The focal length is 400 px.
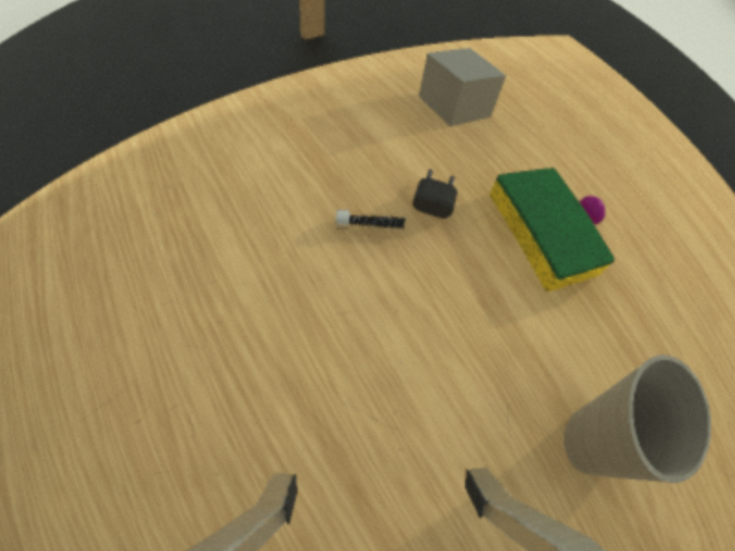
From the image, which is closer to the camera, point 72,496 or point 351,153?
point 72,496

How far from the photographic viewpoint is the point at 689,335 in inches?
11.34

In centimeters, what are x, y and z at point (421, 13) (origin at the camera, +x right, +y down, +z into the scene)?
(33.2, -162.2, 209.4)

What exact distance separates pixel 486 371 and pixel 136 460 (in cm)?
24.3

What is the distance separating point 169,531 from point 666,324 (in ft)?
1.396

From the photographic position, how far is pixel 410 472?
0.221 metres

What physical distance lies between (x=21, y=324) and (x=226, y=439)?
0.719 feet

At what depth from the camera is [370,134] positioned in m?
0.365

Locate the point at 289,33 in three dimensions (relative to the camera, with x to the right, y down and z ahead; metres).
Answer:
(-0.398, -1.305, 1.852)

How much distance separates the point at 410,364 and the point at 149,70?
2.150 meters

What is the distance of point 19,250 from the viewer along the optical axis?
0.283 m

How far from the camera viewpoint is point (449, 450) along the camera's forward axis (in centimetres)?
22.9

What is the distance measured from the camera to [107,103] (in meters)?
1.544

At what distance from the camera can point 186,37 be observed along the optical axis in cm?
185.7

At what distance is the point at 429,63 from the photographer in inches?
14.22

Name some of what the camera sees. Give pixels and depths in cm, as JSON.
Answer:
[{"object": "bolt", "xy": [368, 221], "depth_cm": 30.0}, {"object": "cup", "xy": [658, 425], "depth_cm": 20.1}, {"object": "sponge", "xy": [550, 226], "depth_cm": 29.2}, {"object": "cube", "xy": [460, 85], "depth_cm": 33.9}, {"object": "plug", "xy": [436, 197], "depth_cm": 30.2}, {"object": "ball", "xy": [594, 208], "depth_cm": 31.3}]
